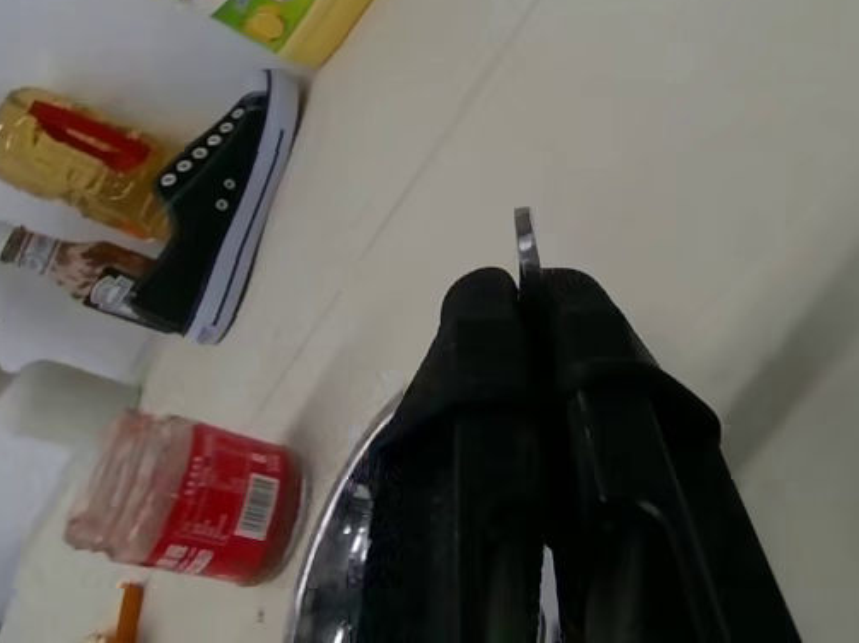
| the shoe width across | 9.2 centimeters |
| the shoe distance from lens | 55.9 centimeters |
